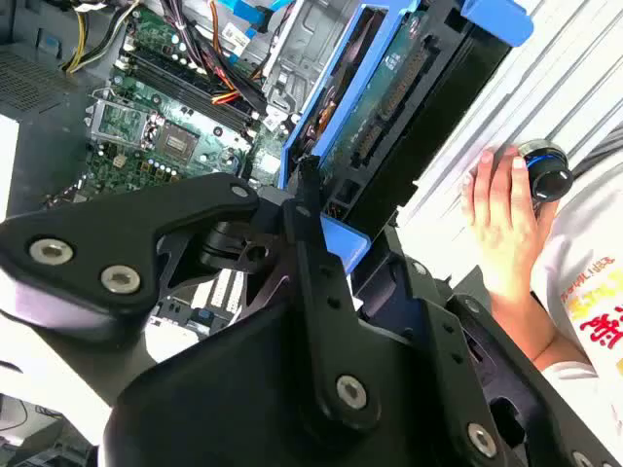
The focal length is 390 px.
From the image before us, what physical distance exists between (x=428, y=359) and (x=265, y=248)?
56mm

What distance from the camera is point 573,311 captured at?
64.0 cm

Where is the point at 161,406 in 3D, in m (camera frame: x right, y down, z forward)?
(-0.021, 0.025, 0.054)

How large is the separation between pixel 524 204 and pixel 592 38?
0.187 meters

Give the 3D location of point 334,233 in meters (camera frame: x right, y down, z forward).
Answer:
(0.008, 0.001, 0.126)

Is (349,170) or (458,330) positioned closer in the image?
(458,330)

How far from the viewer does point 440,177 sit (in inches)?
19.55

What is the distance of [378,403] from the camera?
6.6cm

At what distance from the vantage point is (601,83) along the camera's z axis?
43.2 centimetres

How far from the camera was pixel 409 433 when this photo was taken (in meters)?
0.068

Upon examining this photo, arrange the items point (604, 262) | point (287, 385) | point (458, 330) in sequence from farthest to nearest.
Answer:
point (604, 262)
point (458, 330)
point (287, 385)

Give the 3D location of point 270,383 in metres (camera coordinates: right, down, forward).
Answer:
(-0.007, 0.026, 0.065)

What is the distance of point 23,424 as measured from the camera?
2.069 m

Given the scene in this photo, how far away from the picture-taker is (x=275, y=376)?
67 millimetres

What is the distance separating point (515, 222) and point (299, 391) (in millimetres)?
458

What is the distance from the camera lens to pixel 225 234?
10.8cm

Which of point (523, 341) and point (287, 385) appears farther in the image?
point (523, 341)

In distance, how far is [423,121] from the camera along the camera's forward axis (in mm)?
112

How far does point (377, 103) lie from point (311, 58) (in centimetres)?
32.7

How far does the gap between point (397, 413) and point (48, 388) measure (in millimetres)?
61

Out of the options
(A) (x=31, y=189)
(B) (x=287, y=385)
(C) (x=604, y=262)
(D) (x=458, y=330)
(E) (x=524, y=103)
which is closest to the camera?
(B) (x=287, y=385)

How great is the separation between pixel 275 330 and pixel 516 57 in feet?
1.523

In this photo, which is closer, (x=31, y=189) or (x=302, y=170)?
(x=302, y=170)
